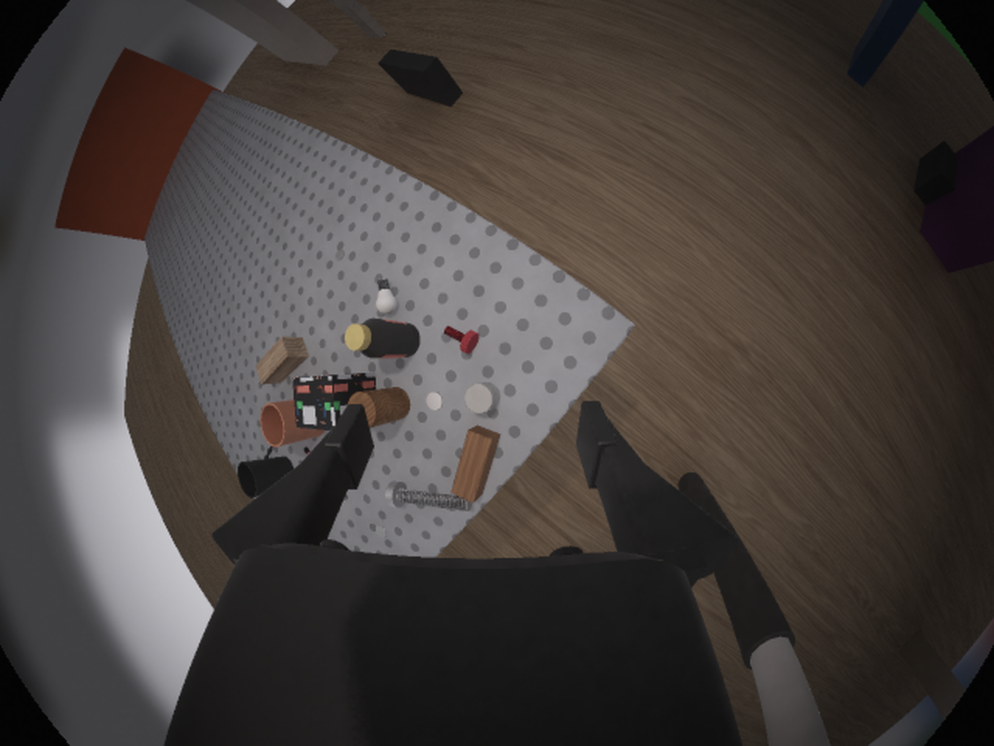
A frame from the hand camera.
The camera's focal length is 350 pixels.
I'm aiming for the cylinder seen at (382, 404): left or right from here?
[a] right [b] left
b
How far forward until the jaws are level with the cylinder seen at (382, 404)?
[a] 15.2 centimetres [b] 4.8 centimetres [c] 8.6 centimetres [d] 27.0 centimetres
d
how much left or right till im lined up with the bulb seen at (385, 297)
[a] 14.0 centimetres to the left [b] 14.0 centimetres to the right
a
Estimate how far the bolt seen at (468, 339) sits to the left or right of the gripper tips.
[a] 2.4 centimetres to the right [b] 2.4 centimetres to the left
b
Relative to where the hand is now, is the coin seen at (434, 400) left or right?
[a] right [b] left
b
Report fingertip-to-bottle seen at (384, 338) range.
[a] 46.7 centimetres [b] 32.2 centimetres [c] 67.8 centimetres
b
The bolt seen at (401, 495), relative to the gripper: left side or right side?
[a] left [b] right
a
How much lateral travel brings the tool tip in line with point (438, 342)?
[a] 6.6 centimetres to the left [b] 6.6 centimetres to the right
a
